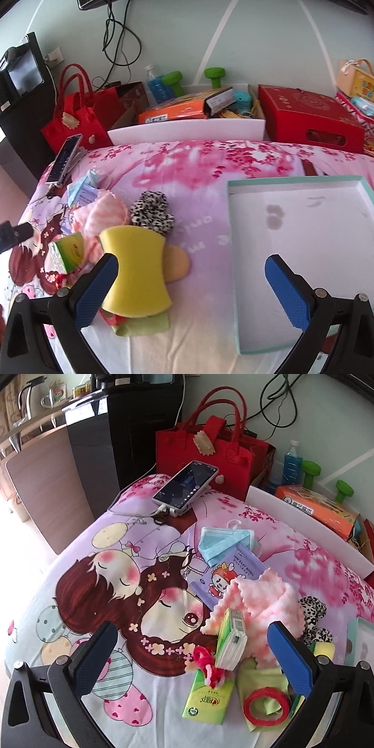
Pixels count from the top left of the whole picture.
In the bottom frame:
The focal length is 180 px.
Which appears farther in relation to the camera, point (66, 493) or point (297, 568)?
point (66, 493)

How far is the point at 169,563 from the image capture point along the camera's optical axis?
277mm

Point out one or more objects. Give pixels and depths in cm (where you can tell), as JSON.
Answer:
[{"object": "pink-white fluffy cloth", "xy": [261, 604], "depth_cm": 21.0}, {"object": "green cloth", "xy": [264, 678], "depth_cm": 16.0}, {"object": "wipes pack", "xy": [232, 575], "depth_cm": 24.5}, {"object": "red bag", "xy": [206, 452], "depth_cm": 40.0}, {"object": "blue face mask", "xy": [222, 544], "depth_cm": 27.3}, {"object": "stand", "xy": [201, 493]}]

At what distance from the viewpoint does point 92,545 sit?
280mm

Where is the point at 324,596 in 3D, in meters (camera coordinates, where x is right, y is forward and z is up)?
(0.260, 0.255, -0.063)

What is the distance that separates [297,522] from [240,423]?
285 millimetres

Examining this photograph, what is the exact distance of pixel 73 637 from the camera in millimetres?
199

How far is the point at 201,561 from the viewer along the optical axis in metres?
0.287

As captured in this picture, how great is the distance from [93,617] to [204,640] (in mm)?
161

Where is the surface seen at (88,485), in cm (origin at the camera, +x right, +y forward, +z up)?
(-42.3, 62.3, 32.6)

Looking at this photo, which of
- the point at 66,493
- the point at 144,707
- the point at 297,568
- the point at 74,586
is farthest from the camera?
the point at 66,493

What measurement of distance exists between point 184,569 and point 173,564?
0.064 ft

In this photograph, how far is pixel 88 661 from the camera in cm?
6.6

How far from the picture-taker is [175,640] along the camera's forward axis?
0.699ft

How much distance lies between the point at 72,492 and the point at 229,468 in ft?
2.205

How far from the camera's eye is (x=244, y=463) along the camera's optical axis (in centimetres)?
35.1

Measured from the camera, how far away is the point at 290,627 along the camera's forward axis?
166mm

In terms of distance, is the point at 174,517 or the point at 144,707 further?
the point at 174,517
